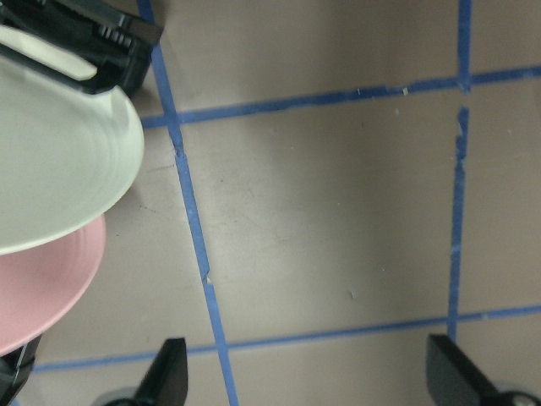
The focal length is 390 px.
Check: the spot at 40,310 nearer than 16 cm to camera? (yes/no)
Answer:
No
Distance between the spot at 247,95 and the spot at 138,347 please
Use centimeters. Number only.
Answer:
27.8
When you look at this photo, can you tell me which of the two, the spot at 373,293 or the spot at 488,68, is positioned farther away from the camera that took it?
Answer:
spot at 373,293
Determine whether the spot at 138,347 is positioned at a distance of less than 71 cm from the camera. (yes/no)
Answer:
Yes
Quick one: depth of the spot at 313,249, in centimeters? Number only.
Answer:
36.9
